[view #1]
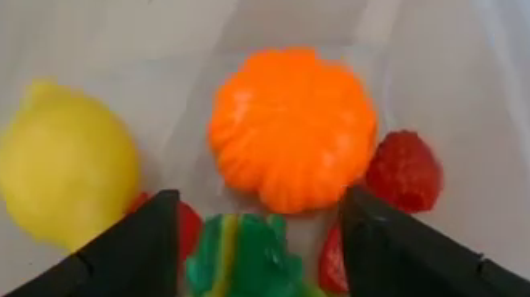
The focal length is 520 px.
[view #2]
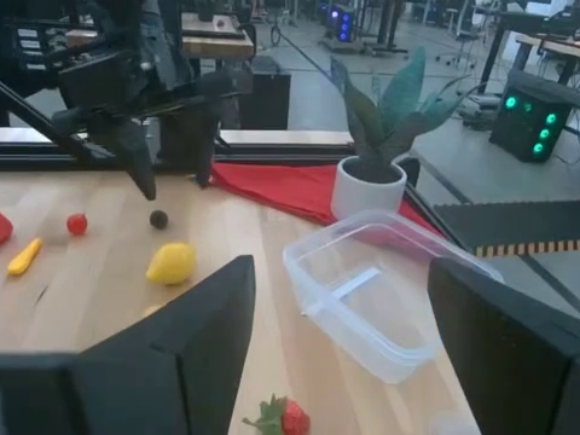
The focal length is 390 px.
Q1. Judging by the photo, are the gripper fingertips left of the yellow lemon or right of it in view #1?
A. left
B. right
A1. B

